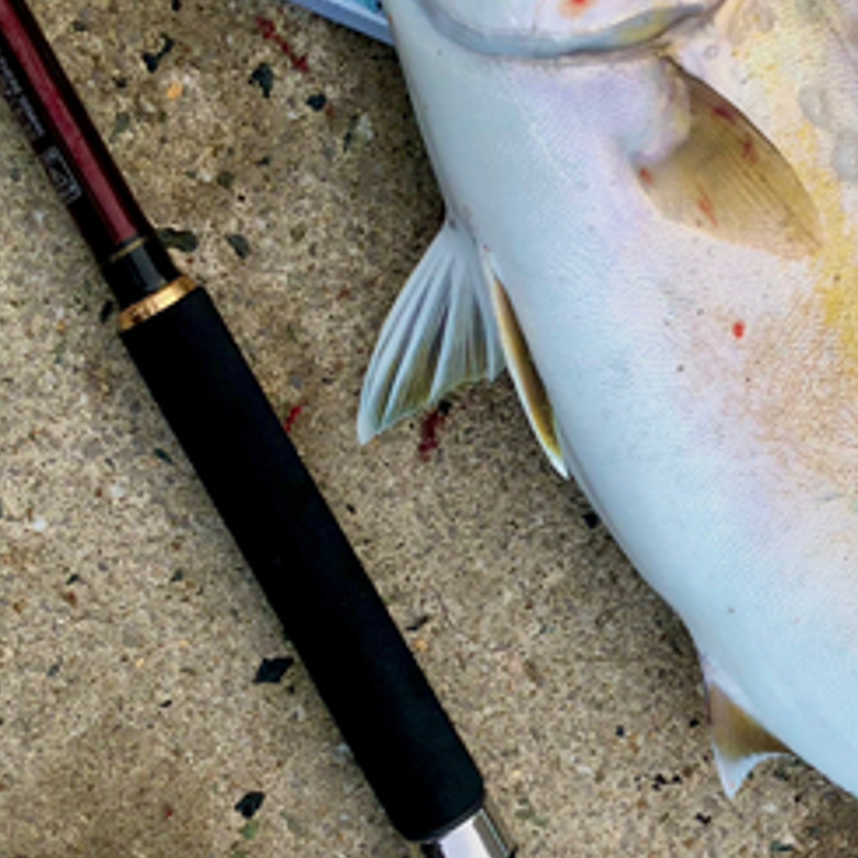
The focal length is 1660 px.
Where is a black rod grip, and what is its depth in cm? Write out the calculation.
Location: (306, 569)
Edges: (166, 309), (446, 828)
Size in pixels = √((446 - 166)² + (828 - 309)²) = 590 px
Physical size ≈ 14.8 cm
Depth = focal length × physical size / size in pixels = 1660 × 14.8 / 590 = 41.6 cm
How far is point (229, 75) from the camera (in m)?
0.434
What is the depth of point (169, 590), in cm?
44.3
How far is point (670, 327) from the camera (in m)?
0.394
